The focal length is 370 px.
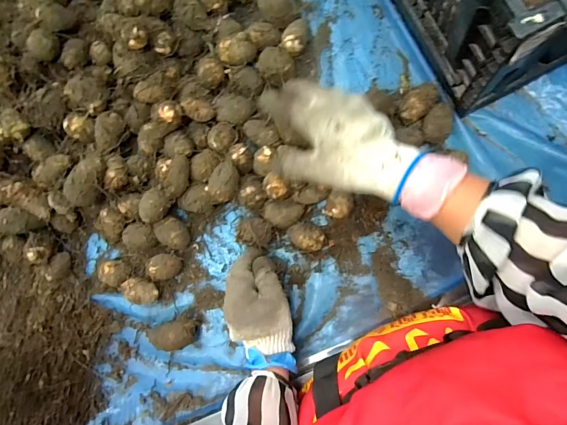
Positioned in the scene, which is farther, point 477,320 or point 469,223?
point 477,320

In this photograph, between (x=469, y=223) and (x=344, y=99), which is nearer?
(x=469, y=223)

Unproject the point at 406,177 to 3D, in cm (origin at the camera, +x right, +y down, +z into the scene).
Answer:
(11.3, -3.2, 33.9)

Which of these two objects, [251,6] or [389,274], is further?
[251,6]

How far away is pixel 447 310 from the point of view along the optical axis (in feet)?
1.244

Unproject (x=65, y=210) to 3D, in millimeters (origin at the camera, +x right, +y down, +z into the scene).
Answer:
(-289, -3, 489)

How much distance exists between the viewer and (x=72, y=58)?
0.494m

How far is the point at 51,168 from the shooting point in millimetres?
483

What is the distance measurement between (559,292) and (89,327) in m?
0.538

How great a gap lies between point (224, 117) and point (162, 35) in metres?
0.127

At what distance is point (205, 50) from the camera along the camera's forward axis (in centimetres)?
50.9

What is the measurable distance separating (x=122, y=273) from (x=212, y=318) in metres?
0.135

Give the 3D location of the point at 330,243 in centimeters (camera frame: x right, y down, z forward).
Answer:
(6.1, 3.9, 47.4)

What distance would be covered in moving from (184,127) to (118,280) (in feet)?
0.734

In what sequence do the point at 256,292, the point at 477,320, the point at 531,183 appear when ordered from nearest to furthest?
the point at 531,183, the point at 477,320, the point at 256,292

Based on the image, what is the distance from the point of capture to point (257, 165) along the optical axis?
1.535ft

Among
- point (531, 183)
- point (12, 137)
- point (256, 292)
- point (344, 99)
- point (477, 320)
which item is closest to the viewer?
point (531, 183)

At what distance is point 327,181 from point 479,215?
0.140m

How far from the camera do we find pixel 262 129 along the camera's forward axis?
0.473 metres

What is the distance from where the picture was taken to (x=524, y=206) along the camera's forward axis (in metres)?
0.294

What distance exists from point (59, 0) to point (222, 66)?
0.251m

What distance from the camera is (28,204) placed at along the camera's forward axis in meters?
0.484

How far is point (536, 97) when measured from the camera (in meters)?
0.460
